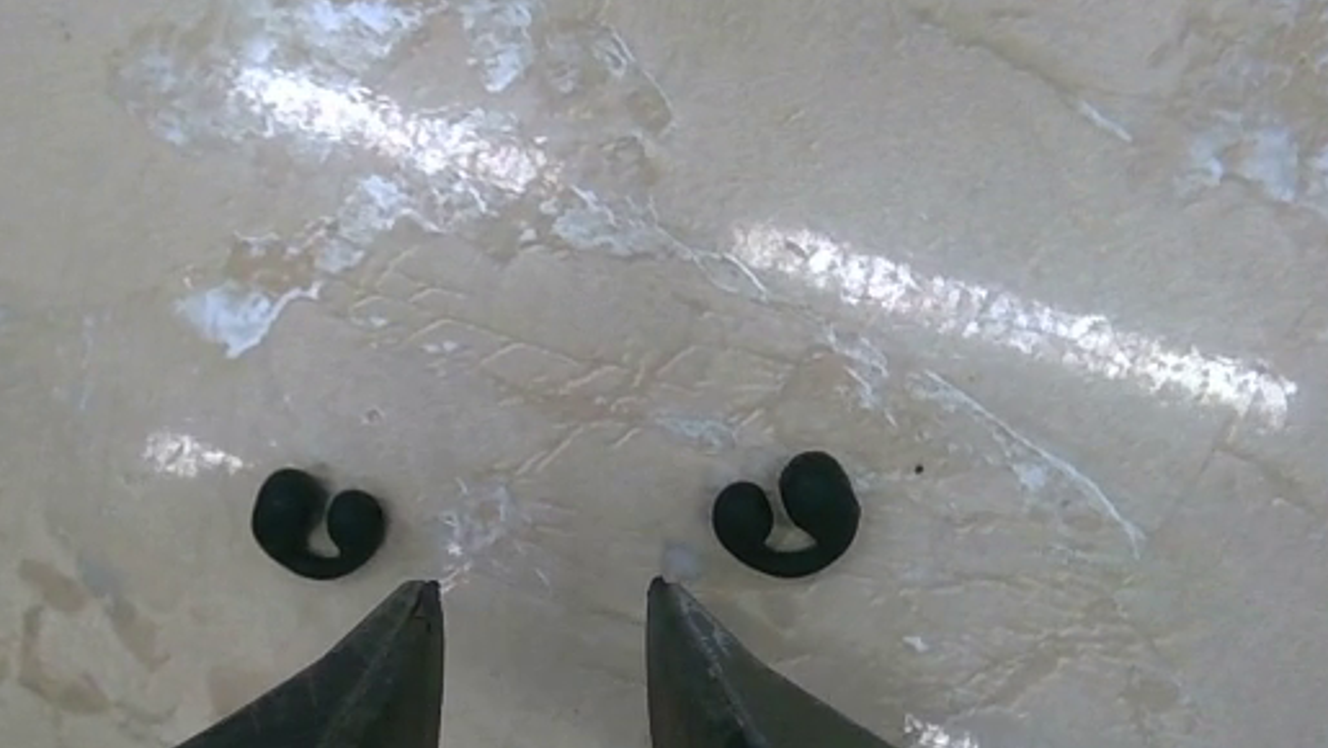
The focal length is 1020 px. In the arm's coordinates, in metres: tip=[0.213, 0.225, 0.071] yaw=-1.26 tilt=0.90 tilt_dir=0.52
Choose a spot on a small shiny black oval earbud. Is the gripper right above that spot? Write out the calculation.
Small shiny black oval earbud: pixel (821, 504)
Spot straight below the gripper: (616, 569)
Offset right in the image ≈ 0.040 m
Offset up in the image ≈ 0.014 m
Image right, in the arm's axes = (cos(yaw), sin(yaw)) = (cos(-1.26), sin(-1.26)) = (0.306, -0.952)
Image up, in the arm's axes = (-sin(yaw), cos(yaw)) = (0.952, 0.306)
Move = offset right * image right + offset up * image up = 0.040 * (0.306, -0.952) + 0.014 * (0.952, 0.306) = (0.026, -0.034) m
Goal = tip + move = (0.213, 0.225) + (0.026, -0.034) = (0.239, 0.191) m
Length of the move = sqrt(0.026^2 + (-0.034)^2) = 0.043 m
Lined up (within 0.02 m)? 0.043 >= 0.02, so no
